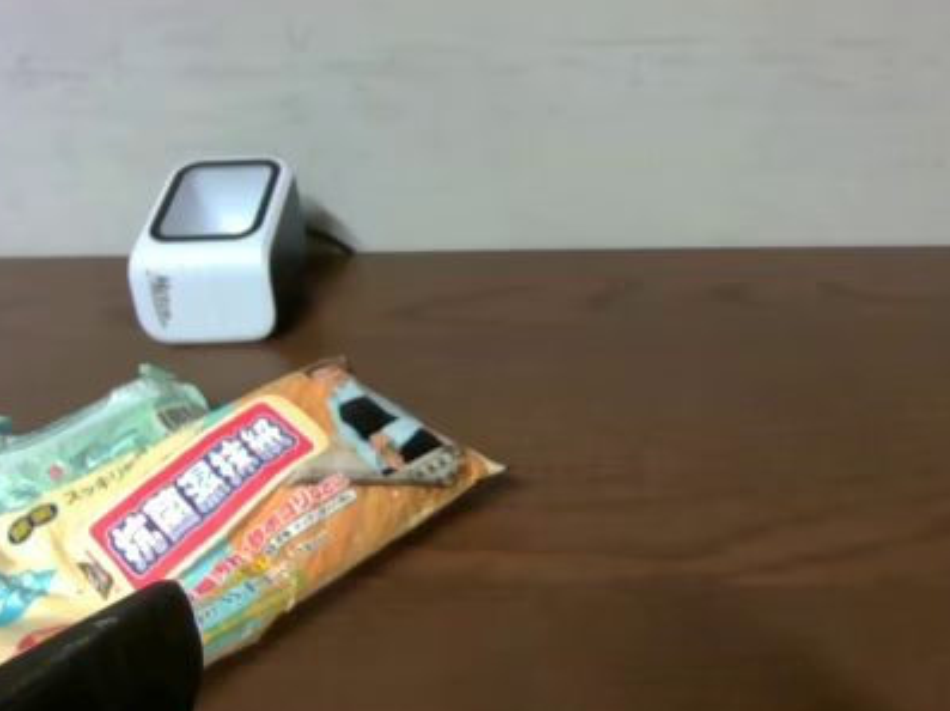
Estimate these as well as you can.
[request] is the packet at (x=247, y=508) left of the jaws
[reply] yes
[request] The packet at (x=247, y=508): how far in front of the fingers, along the direction the hand points (centimeters)? Round it. Write numbers in words.
[reply] eighteen centimetres
